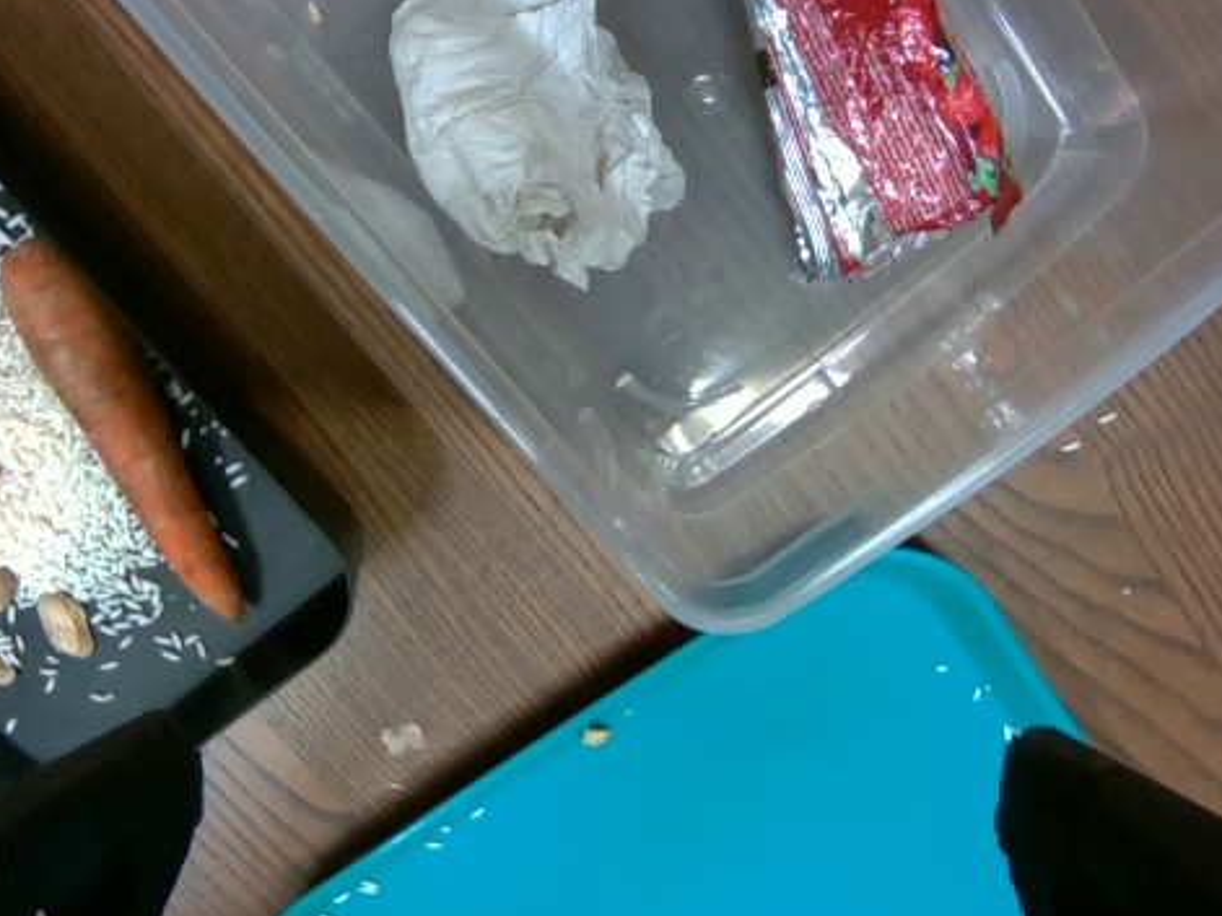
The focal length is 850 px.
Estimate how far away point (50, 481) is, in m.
0.27
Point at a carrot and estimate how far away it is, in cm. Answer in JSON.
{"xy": [76, 341], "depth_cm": 23.5}
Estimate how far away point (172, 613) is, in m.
0.28
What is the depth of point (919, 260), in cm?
26.0
